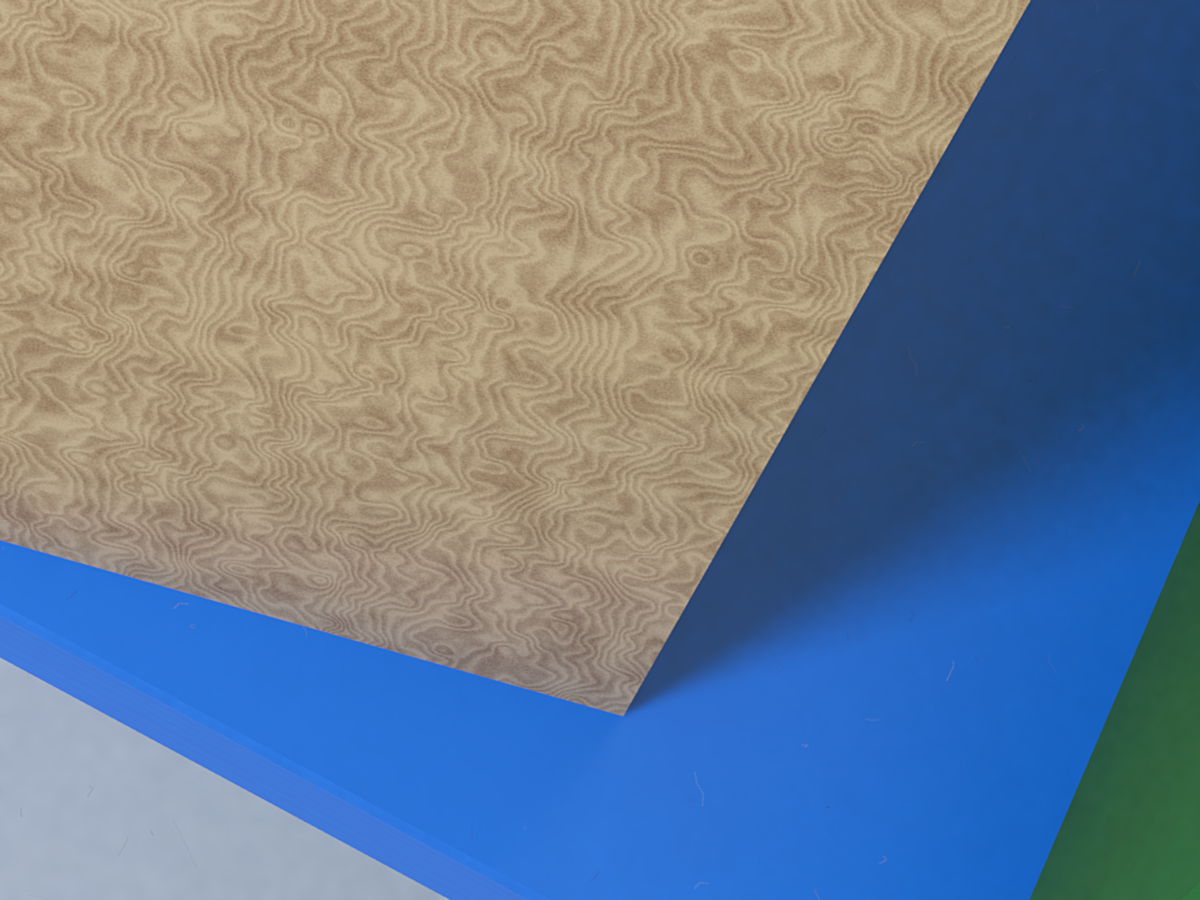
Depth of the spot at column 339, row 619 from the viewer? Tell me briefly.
898 millimeters.

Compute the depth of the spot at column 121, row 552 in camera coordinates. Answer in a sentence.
It's about 890 millimeters away.

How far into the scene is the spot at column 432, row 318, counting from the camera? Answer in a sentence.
That's 764 millimeters.

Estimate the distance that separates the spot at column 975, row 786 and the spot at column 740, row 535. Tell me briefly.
Best guess: 96 millimeters.

